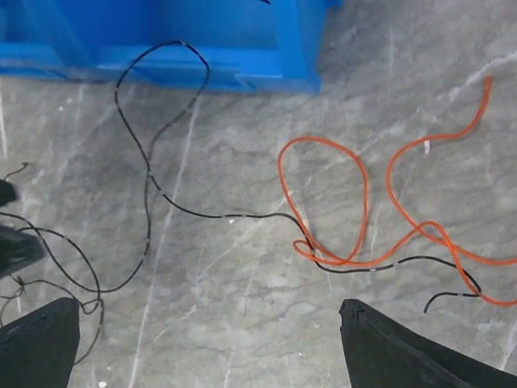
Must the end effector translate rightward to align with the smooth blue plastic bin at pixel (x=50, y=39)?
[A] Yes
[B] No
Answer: [B] No
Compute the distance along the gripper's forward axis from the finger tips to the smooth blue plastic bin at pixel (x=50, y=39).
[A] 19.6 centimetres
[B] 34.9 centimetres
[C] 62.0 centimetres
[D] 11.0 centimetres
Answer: [A] 19.6 centimetres
